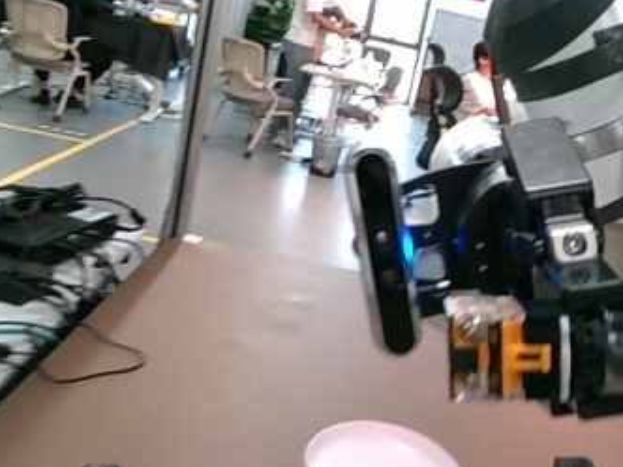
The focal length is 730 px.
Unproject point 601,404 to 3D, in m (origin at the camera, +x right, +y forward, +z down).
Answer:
(0.135, 0.330, 0.080)

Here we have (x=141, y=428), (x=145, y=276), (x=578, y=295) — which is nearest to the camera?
(x=578, y=295)

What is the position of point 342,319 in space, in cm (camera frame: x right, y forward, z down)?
(5.5, 125.0, 14.6)

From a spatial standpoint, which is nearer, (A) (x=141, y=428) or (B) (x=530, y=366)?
(B) (x=530, y=366)

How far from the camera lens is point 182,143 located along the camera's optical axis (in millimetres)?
1382

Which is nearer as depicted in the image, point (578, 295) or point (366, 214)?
point (578, 295)

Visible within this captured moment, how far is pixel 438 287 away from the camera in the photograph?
15.49 inches

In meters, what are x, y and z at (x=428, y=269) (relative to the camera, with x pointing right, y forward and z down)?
(0.064, 0.395, 0.019)

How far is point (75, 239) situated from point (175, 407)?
466 mm

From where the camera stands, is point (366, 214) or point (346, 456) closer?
point (366, 214)

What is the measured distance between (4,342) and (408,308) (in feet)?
2.443

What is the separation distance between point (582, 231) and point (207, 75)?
1.094 metres

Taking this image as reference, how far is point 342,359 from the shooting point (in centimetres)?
111.2

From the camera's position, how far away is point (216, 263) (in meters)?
1.388

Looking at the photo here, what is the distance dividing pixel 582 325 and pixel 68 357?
78.8cm

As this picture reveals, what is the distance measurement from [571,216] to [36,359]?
0.792 m

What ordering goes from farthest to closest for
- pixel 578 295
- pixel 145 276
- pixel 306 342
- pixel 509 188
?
pixel 145 276 → pixel 306 342 → pixel 509 188 → pixel 578 295

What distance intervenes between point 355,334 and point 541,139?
0.858 metres

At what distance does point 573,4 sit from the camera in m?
0.414

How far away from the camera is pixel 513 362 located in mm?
336

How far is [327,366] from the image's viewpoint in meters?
1.083

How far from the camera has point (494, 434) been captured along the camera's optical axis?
980mm

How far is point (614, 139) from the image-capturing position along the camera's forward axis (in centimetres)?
41.9
